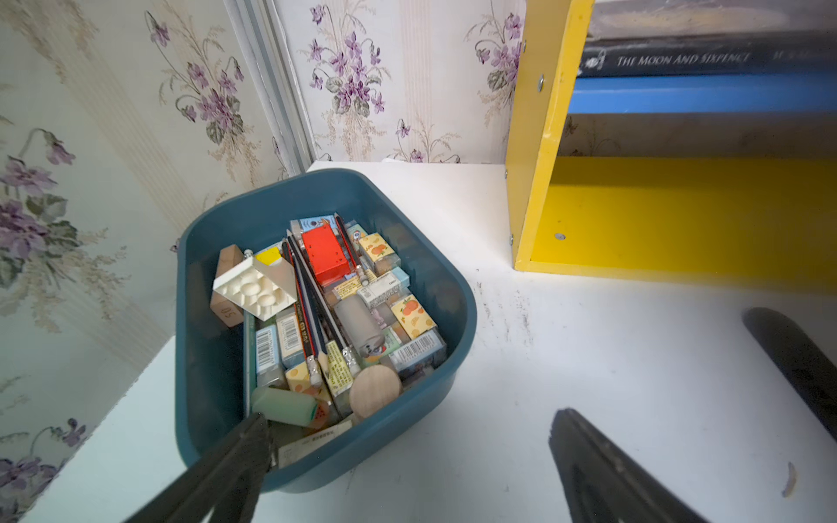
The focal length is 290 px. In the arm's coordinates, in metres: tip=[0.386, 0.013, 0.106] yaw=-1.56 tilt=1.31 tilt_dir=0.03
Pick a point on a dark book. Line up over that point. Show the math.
Dark book: at (754, 53)
Where the gripper would land: (423, 499)
Gap right in the image ≈ 0.194 m
Gap up in the image ≈ 0.156 m
Image right, in the arm's axes = (cos(yaw), sin(yaw)) = (cos(-1.56), sin(-1.56)) = (0.011, -1.000)
Image up, in the arm's axes = (-sin(yaw), cos(yaw)) = (1.000, 0.011)
Move = gap right × image right + gap up × image up = 0.194 × (0.011, -1.000) + 0.156 × (1.000, 0.011) = (0.158, -0.192) m
New position = tip + move = (0.386, 0.013) + (0.158, -0.192) = (0.544, -0.179) m
Length of the move = √(0.158² + (-0.192)²) = 0.249 m
Lined up before the move (within 0.02 m)? 0.249 ≥ 0.02, so no
